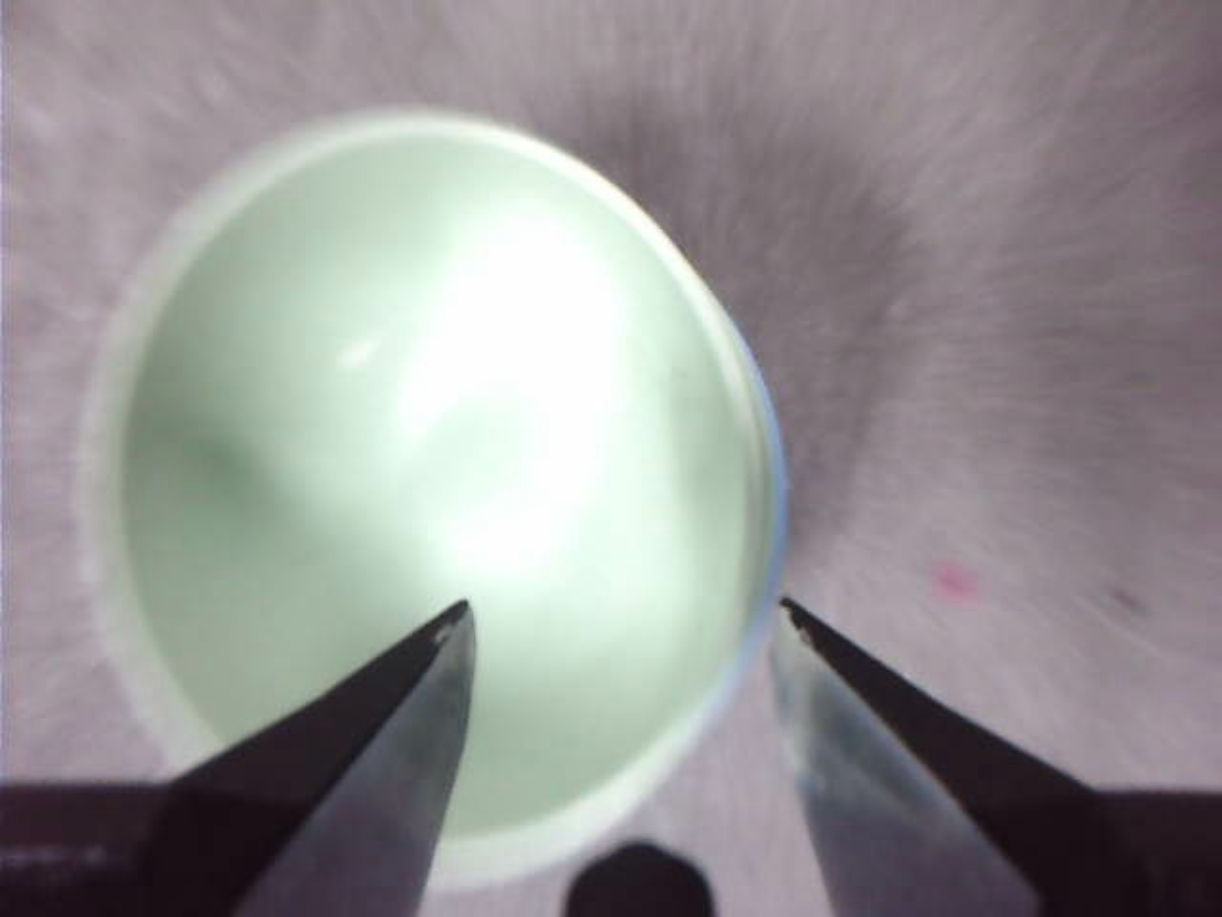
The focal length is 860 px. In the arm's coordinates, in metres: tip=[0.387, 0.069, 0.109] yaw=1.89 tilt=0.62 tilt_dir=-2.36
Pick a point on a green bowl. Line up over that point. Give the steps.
Green bowl: at (417, 373)
Going straight down, the gripper lands at: (682, 618)
Gap right in the image ~ -0.076 m
Gap up in the image ~ 0.061 m
Image right, in the arm's axes = (cos(yaw), sin(yaw)) = (cos(1.89), sin(1.89)) = (-0.314, 0.949)
Image up, in the arm's axes = (-sin(yaw), cos(yaw)) = (-0.949, -0.314)
Move = gap right * image right + gap up * image up = -0.076 * (-0.314, 0.949) + 0.061 * (-0.949, -0.314) = (-0.034, -0.091) m
New position = tip + move = (0.387, 0.069) + (-0.034, -0.091) = (0.353, -0.022) m
Length of the move = sqrt((-0.034)**2 + (-0.091)**2) = 0.097 m
Already lined up (within 0.02 m)? 0.097 >= 0.02, so no
